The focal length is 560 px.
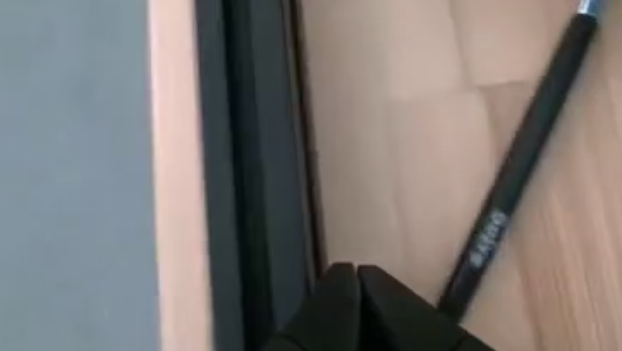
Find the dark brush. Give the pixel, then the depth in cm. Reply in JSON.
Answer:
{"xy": [483, 243], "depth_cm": 10.9}

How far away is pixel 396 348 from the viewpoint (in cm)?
7.1

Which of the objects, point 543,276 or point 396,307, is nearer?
point 396,307

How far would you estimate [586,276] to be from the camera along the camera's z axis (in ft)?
0.351

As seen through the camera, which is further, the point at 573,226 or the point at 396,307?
the point at 573,226

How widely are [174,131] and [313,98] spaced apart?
0.032 metres

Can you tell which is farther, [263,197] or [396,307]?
[263,197]

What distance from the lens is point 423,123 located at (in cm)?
12.0

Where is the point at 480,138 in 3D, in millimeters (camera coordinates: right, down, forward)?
(35, -8, 116)

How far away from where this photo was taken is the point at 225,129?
0.117 meters

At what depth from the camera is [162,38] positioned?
12.2 centimetres

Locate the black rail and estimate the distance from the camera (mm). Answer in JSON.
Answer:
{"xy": [260, 107], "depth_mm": 116}

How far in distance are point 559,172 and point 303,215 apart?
0.172ft

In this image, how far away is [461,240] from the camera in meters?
0.112

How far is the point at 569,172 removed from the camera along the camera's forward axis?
112mm

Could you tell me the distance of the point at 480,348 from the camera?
0.069 meters

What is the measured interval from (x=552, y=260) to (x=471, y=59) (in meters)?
0.045

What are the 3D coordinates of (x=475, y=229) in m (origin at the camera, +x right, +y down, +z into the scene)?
(0.033, 0.011, 0.111)

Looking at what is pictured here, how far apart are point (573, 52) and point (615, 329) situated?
5.5cm
